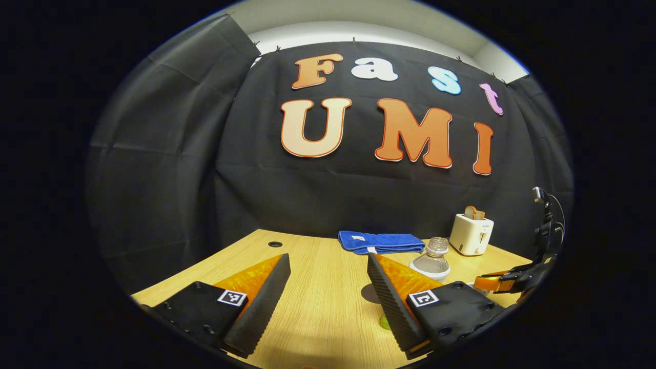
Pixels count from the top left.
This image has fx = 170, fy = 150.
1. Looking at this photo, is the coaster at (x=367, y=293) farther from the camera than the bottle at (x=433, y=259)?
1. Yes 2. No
1.
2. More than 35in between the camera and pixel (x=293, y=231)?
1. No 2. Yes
1.
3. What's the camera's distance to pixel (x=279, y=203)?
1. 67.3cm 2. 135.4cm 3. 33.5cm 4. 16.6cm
1.
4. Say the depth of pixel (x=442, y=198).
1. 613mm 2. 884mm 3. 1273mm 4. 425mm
1.
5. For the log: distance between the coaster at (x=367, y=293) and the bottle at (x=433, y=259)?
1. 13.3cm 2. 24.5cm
2.
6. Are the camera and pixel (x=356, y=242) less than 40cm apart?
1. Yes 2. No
2.
